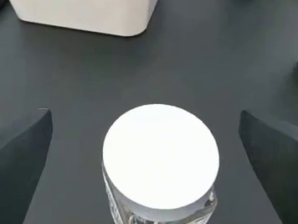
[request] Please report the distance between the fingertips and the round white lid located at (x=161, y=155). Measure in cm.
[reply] 1.3 centimeters
